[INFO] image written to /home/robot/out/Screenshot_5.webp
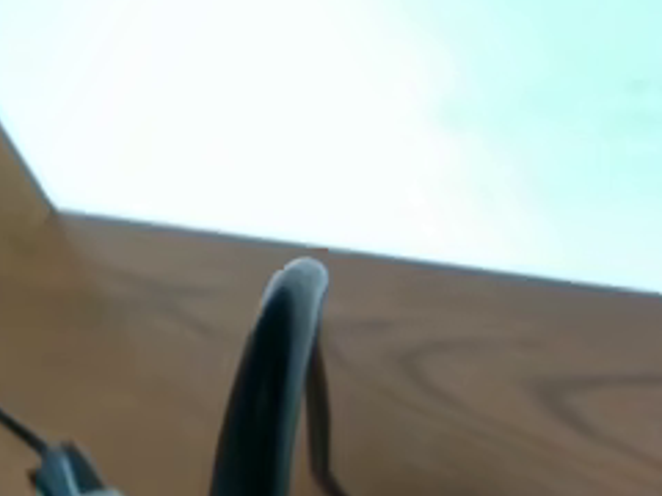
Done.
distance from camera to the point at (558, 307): 67 cm
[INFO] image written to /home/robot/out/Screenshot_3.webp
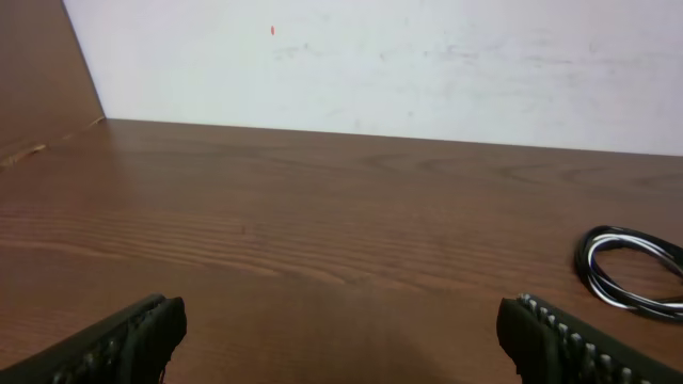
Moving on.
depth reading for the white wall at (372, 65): 55 cm
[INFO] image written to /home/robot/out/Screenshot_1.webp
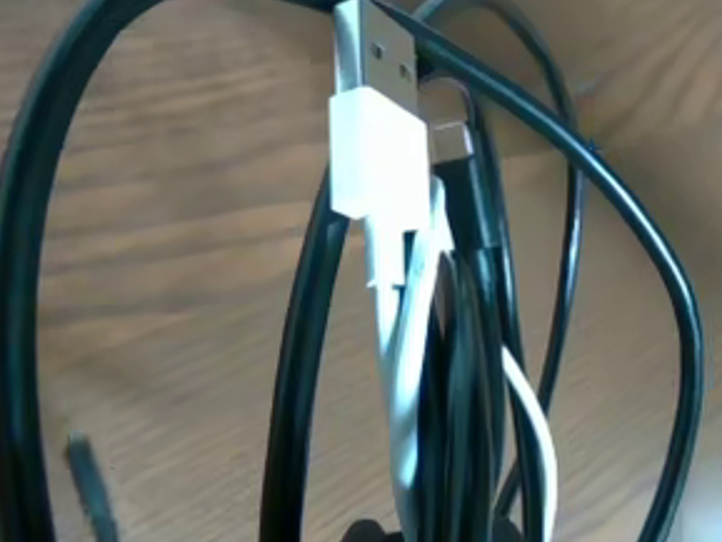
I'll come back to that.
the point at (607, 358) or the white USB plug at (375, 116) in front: the white USB plug at (375, 116)
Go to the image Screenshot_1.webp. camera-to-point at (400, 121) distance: 10 cm
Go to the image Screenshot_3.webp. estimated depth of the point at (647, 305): 29 cm
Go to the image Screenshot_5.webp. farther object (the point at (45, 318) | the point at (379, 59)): the point at (45, 318)
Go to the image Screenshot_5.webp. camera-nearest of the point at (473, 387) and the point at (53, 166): the point at (473, 387)
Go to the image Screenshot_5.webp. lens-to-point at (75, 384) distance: 80 cm
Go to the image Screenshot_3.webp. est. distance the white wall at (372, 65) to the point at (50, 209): 48 cm
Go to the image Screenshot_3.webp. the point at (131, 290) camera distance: 31 cm
